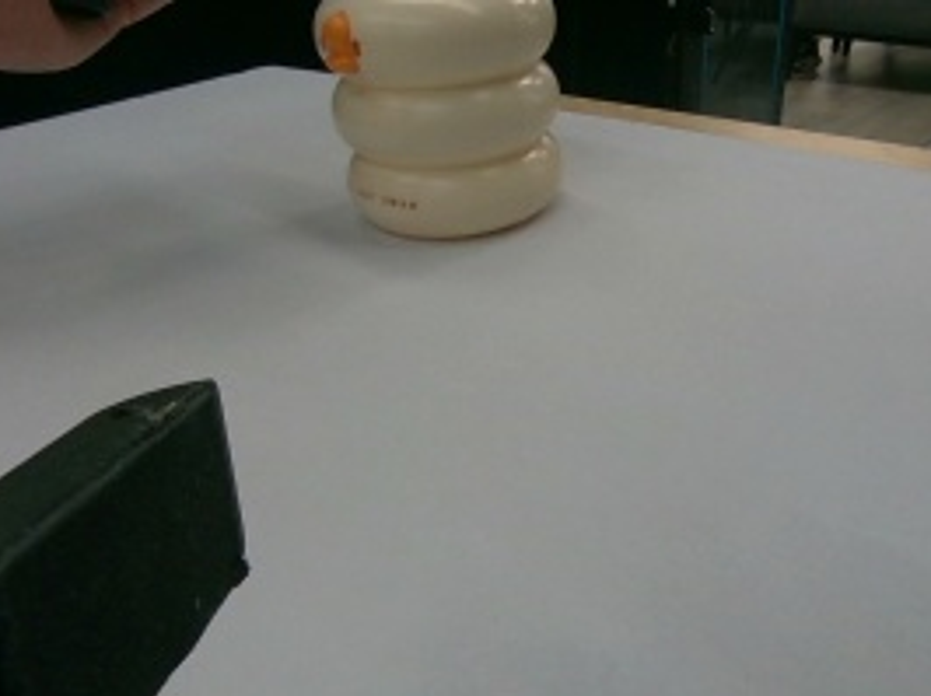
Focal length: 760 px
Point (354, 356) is zero inches above the work surface.
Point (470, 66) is three inches above the work surface.
